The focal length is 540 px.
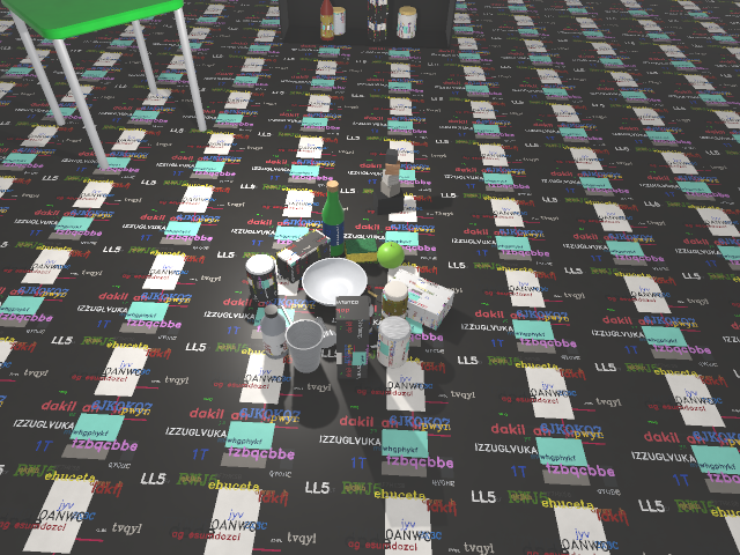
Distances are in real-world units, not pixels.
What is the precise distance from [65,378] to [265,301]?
1.620 ft

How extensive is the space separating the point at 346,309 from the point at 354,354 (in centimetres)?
12.2

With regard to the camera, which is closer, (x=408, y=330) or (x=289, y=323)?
(x=408, y=330)

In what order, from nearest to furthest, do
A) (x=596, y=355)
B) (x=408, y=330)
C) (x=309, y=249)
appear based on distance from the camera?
1. (x=408, y=330)
2. (x=596, y=355)
3. (x=309, y=249)

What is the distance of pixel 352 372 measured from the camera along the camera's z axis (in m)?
1.235

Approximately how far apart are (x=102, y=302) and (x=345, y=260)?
64.5 centimetres

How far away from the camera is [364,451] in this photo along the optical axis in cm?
112.6

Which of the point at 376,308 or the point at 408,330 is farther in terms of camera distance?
the point at 376,308

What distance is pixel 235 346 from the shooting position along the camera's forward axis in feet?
4.283

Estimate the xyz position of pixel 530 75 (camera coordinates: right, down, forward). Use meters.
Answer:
(0.709, -0.894, 2.405)

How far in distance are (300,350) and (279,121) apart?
1179 millimetres

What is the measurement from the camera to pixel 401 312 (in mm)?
1286

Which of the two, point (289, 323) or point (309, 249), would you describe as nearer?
point (289, 323)

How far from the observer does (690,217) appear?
1720 millimetres

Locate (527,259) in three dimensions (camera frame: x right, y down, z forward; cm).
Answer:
(45.3, -5.1, 155.9)

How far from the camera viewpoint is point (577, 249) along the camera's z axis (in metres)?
1.598

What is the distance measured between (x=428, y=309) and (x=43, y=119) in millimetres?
1690

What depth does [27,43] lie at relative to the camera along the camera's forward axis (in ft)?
5.834

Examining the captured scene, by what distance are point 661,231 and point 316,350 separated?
1.157 m

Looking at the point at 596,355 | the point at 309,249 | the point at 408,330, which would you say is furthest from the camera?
the point at 309,249

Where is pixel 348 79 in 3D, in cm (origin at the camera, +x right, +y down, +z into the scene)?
(-9.4, -85.8, 233.1)

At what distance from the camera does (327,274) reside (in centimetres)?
147.2

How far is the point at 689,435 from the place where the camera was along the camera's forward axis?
1182 millimetres
